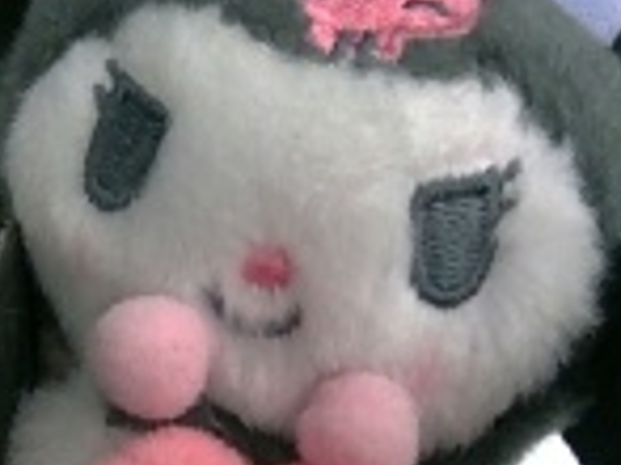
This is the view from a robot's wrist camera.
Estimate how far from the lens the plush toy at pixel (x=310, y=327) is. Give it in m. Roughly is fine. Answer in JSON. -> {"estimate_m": 0.09}
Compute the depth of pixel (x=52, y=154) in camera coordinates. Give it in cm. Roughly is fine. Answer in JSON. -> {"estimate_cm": 9}
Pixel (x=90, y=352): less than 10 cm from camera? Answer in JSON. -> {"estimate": true}
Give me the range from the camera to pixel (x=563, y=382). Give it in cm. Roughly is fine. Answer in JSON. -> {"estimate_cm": 10}
